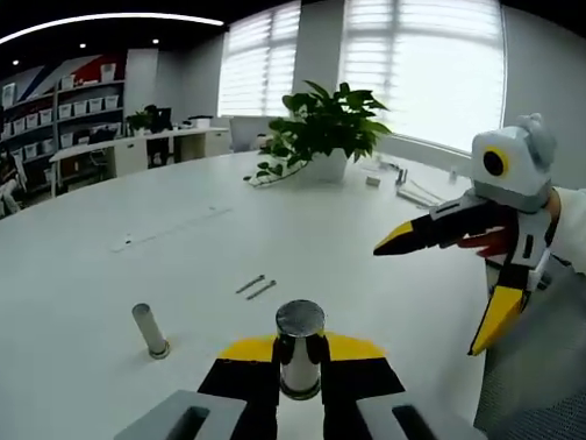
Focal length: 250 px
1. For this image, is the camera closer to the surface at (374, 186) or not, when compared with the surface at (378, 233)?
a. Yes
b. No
b
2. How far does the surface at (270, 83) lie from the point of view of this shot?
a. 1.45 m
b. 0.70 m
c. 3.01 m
c
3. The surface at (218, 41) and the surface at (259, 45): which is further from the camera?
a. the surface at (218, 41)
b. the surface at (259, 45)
a
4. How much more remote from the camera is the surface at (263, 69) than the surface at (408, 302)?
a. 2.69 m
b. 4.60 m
a
